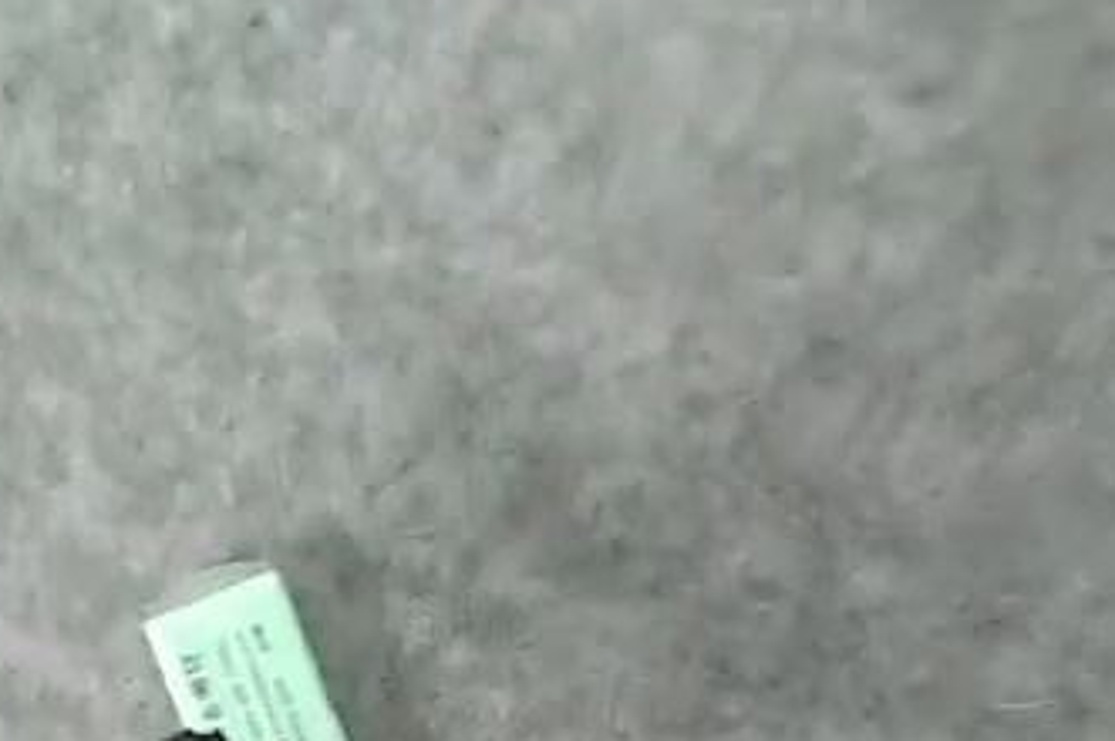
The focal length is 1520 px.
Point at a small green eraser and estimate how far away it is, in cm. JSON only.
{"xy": [227, 638], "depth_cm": 16.2}
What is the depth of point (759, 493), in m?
0.188
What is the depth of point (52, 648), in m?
0.180
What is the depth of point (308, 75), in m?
0.178
